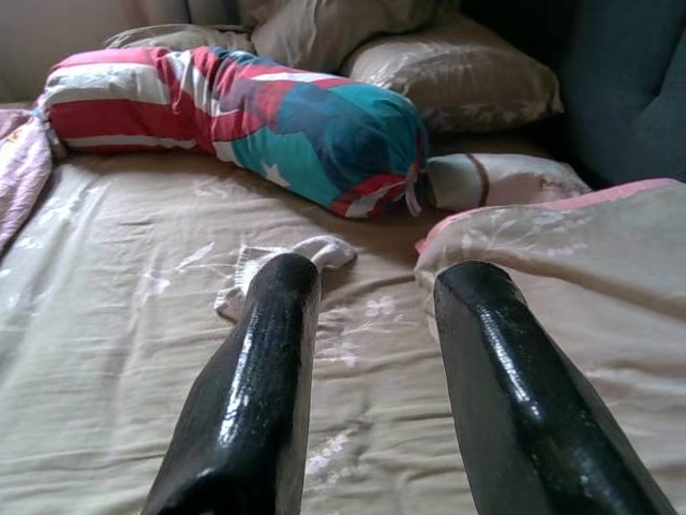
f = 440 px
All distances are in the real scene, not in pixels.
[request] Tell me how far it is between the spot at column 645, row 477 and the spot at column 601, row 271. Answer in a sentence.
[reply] The actual distance between the spot at column 645, row 477 and the spot at column 601, row 271 is close to 466 mm.
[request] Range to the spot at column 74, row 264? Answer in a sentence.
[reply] From the viewpoint of this photo, the spot at column 74, row 264 is 665 mm away.
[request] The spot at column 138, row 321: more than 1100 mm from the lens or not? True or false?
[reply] false
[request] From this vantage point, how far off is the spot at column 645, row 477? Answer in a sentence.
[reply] In camera coordinates, the spot at column 645, row 477 has a depth of 52 mm.
